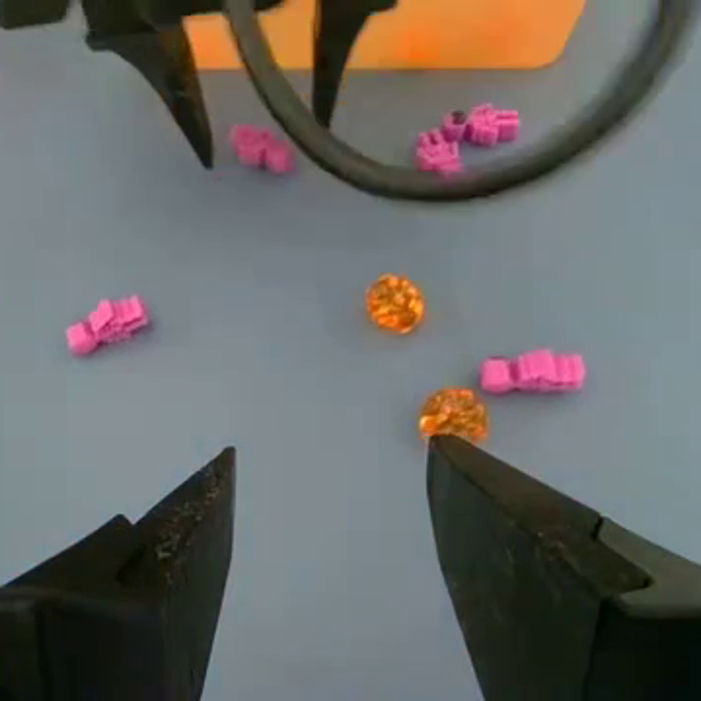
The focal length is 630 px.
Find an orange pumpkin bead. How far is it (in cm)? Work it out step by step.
Pixel: (452, 413)
Opposite edges: (419, 415), (487, 415)
Size in the image = 487 - 419 = 68 px
True size ≈ 2.3 cm
Depth = focal length · true size / size in the image = 630 · 2.3 / 68 = 21.3 cm
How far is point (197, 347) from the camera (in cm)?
25.9
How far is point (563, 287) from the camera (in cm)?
25.3
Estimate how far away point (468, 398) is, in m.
0.23
